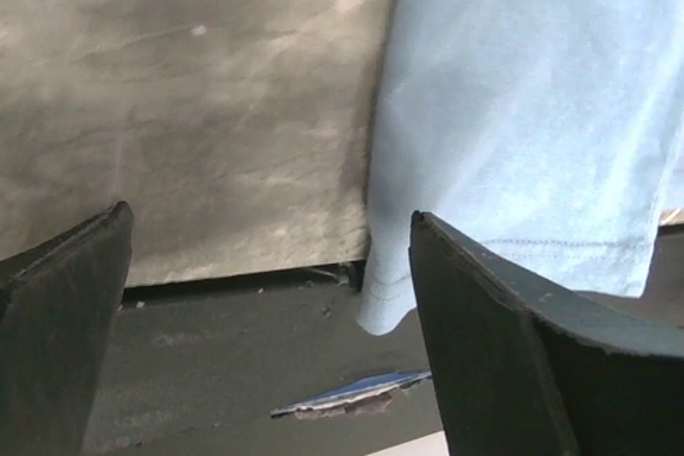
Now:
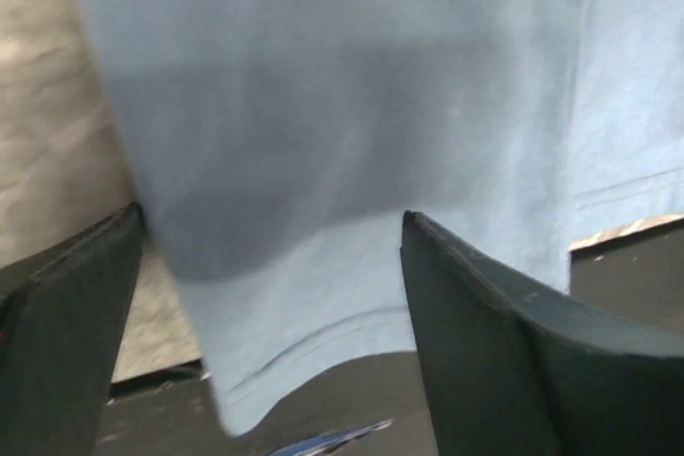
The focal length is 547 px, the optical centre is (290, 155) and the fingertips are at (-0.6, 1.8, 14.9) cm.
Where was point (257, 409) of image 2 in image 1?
[399, 312]
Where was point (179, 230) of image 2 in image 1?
[406, 109]
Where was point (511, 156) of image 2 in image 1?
[644, 113]
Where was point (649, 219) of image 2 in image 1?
out of view
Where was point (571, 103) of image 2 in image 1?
out of view
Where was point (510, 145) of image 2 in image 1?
[646, 102]
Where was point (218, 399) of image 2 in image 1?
[373, 294]
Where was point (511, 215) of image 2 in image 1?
[629, 167]
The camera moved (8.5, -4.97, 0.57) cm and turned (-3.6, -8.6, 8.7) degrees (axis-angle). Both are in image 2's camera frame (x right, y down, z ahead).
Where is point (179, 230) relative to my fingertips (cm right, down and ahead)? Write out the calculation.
Same point in image 1: (406, 109)
Lens distortion: small
Corrected for the turn = (406, 109) rotated by (3.6, 8.6, -8.7) degrees = (485, 47)
Shift in x = 485 - 179 = 306 px
Pixels from centre = 485 - 290 = 195 px
Depth = (focal length * move right - pixels from centre * move ahead) / shift = (547 * 8.5 - 195 * 0.57) / 306 = (4649.5 - 111.15) / 306 = 4538.35 / 306 = 14.8 cm
Right of the camera = (x - centre x) * depth / focal length = (179 - 290) * 14.8 / 547 = -3.0 cm
Down from the camera = (y - centre y) * depth / focal length = (230 - 155) * 14.8 / 547 = 2.0 cm
From the fingertips = (right, down, depth) - fingertips = (-3.0, 2.0, 14.8) - (-0.6, 1.8, 14.9) = (-2.4, 0.2, -0.1) cm
Between the fingers? maybe
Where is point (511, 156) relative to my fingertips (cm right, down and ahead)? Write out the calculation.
Same point in image 1: (644, 113)
Lens distortion: small
Corrected for the turn = (644, 113) rotated by (3.6, 8.6, -8.7) degrees = (763, 4)
Shift in x = 763 - 511 = 252 px
Pixels from centre = 763 - 290 = 473 px
Depth = (focal length * move right - pixels from centre * move ahead) / shift = (547 * 8.5 - 473 * 0.57) / 252 = (4649.5 - 269.61) / 252 = 4379.89 / 252 = 17.4 cm
Right of the camera = (x - centre x) * depth / focal length = (511 - 290) * 17.4 / 547 = 7.0 cm
Down from the camera = (y - centre y) * depth / focal length = (156 - 155) * 17.4 / 547 = 0.0 cm
From the fingertips = (right, down, depth) - fingertips = (7.0, 0.0, 17.4) - (-0.6, 1.8, 14.9) = (7.6, -1.8, 2.5) cm
Between the fingers? no
